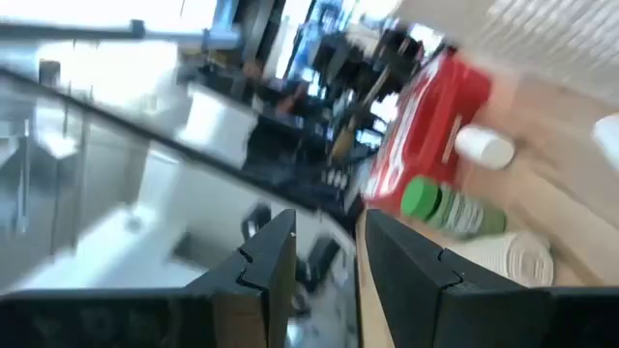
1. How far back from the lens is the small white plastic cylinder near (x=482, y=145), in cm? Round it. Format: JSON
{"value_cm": 35}
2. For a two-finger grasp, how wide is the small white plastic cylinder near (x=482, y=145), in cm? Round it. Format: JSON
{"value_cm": 4}
